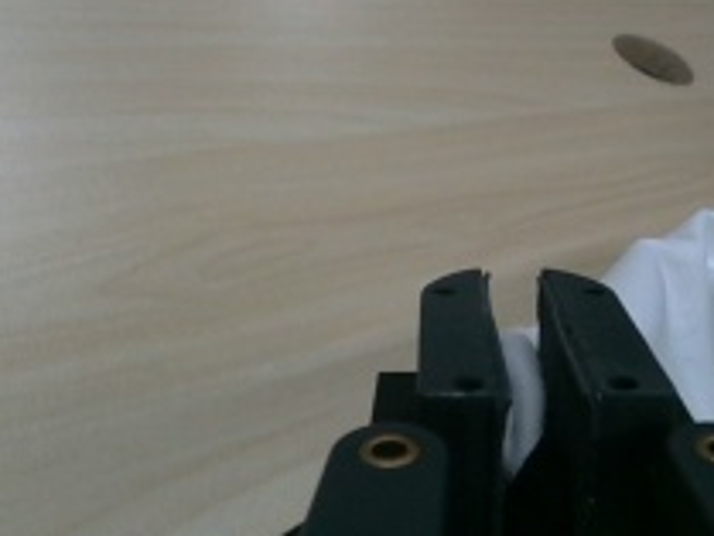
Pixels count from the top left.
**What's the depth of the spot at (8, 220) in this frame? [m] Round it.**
About 0.21 meters.

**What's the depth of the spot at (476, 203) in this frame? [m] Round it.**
About 0.26 meters.

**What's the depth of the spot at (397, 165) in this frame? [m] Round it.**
About 0.27 meters.

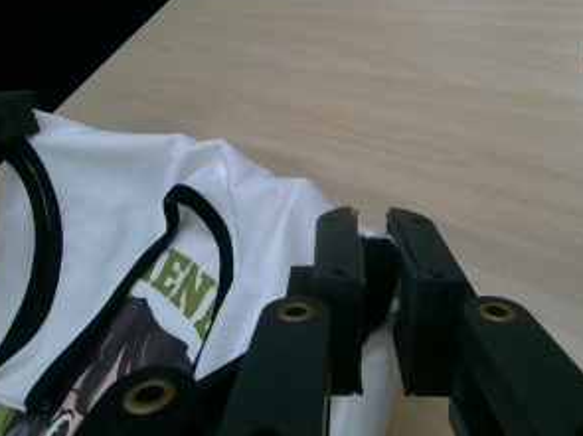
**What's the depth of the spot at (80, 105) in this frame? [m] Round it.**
About 0.51 meters.

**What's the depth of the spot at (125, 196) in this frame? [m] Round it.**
About 0.27 meters.

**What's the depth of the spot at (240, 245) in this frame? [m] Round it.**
About 0.21 meters.

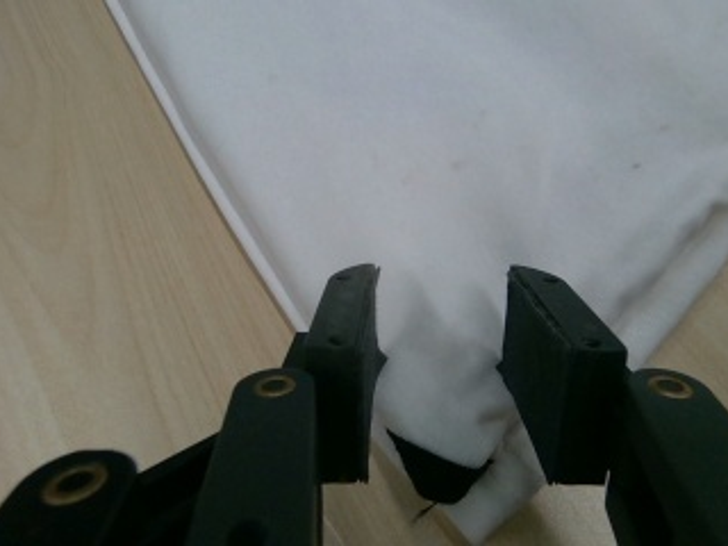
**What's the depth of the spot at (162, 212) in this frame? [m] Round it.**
About 0.14 meters.

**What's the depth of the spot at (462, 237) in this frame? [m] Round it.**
About 0.11 meters.

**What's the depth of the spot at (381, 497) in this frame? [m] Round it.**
About 0.10 meters.

